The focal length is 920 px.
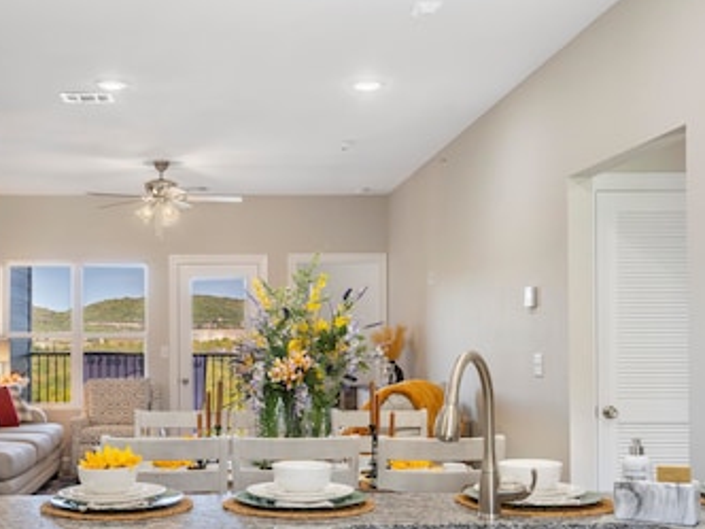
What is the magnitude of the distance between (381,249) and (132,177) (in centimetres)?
279

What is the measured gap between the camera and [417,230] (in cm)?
813

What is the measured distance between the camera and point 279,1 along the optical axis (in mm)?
3907

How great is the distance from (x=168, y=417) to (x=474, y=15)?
2.20 m

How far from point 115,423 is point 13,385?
1.05 metres

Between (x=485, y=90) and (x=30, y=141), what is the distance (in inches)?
124

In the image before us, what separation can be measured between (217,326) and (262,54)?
16.1 feet

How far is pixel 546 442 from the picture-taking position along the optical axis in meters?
4.86

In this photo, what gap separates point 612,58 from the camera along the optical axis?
4.18m

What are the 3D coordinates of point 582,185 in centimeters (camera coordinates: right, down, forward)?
(109, -37, 463)

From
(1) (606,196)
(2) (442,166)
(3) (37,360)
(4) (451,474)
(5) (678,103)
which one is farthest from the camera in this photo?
(3) (37,360)

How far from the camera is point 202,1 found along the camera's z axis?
386 centimetres

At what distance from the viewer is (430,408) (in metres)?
6.60

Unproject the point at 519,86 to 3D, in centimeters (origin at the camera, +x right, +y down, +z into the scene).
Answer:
(91, -99, 539)

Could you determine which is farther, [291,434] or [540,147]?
[540,147]

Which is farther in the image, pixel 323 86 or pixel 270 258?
pixel 270 258

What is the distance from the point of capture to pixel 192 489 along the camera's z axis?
3046 mm

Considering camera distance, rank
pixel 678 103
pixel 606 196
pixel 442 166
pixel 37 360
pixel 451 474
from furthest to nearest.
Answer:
pixel 37 360 → pixel 442 166 → pixel 606 196 → pixel 678 103 → pixel 451 474

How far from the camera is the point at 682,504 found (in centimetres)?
199

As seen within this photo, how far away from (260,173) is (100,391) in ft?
8.26

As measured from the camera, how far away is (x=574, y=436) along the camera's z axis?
4.51 meters

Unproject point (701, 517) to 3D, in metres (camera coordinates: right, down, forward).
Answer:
(0.76, 0.56, 2.11)

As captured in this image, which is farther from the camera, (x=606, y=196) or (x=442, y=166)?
(x=442, y=166)
